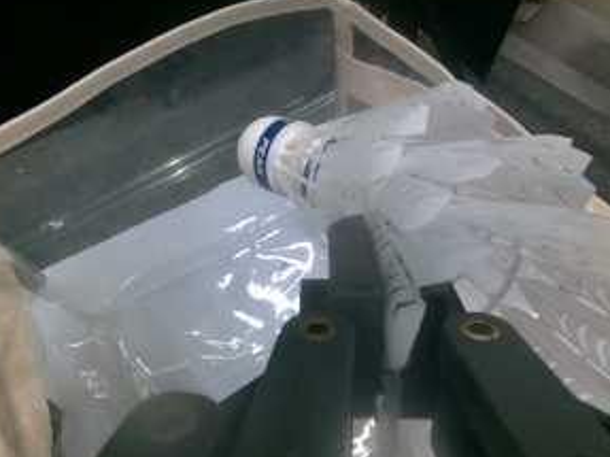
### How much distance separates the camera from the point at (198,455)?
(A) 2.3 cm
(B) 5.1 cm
(B)

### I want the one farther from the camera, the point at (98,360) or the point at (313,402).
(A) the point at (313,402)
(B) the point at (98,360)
(B)

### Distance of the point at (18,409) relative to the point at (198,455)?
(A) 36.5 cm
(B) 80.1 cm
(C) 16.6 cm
(C)

